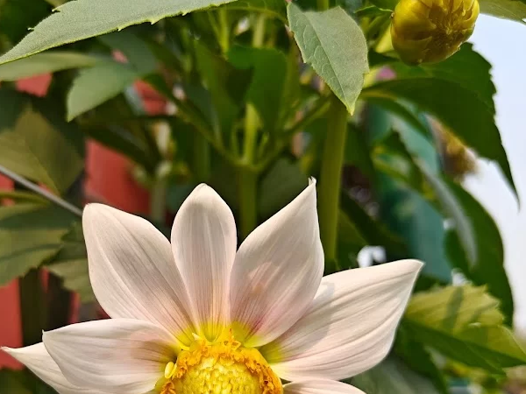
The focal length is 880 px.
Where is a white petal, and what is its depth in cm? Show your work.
Position in the image: (278, 270)
Endpoints: (248, 344), (313, 179)
Size in the image = √((313 - 248)² + (344 - 179)²) = 177 px
Real size ≈ 3.9 cm
Distance = focal length × real size / size in the image = 880 × 3.9 / 177 = 19.4 cm
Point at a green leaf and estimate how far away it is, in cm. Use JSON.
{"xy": [136, 11], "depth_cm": 17.6}
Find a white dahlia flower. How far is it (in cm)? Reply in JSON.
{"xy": [217, 366], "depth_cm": 20.1}
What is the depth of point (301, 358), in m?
0.201
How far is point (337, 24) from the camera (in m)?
0.194
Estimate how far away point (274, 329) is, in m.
0.200
